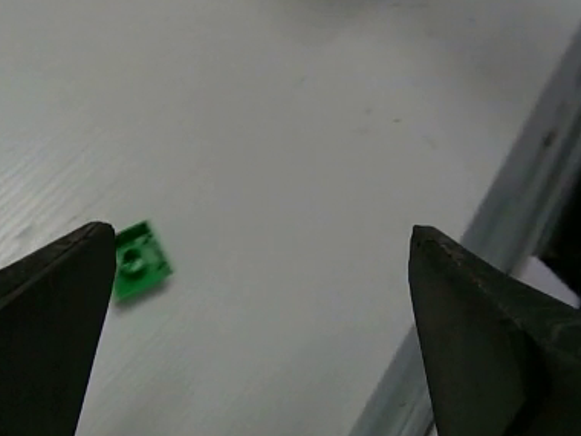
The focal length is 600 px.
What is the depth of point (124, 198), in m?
0.339
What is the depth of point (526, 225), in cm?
44.8
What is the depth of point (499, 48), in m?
0.500
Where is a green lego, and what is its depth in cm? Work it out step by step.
Location: (144, 268)
Edge pixels: (118, 233), (147, 290)
Size in the image = √((147 − 118)² + (290 − 233)²) = 64 px
Physical size ≈ 3.4 cm
Depth = focal length × physical size ÷ size in the image = 600 × 3.4 ÷ 64 = 31.9 cm
